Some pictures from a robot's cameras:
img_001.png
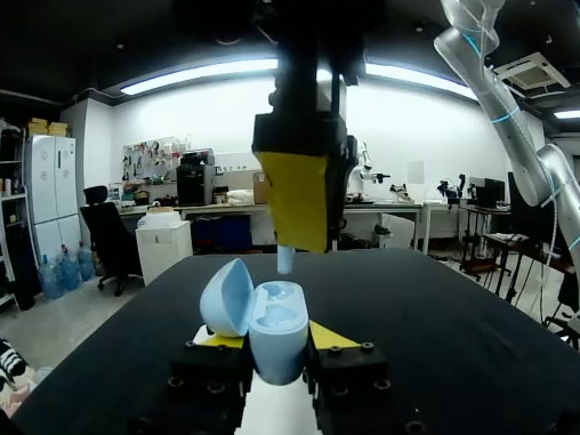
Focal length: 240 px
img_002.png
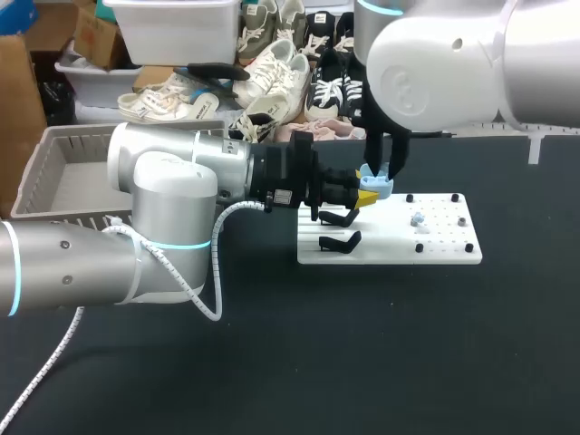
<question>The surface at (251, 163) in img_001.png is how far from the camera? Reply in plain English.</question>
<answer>9.9 ft, roughly.</answer>
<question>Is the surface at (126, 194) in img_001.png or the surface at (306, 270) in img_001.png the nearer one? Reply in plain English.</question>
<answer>Looks like the surface at (306, 270) in img_001.png.</answer>
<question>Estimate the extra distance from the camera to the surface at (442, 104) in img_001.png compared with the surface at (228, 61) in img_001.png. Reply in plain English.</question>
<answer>by 1.8 ft</answer>
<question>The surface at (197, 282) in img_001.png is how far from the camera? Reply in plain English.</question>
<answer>Estimated at 1.5 ft.</answer>
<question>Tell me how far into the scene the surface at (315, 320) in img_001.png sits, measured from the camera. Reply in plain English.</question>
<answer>Looks like 1.1 ft.</answer>
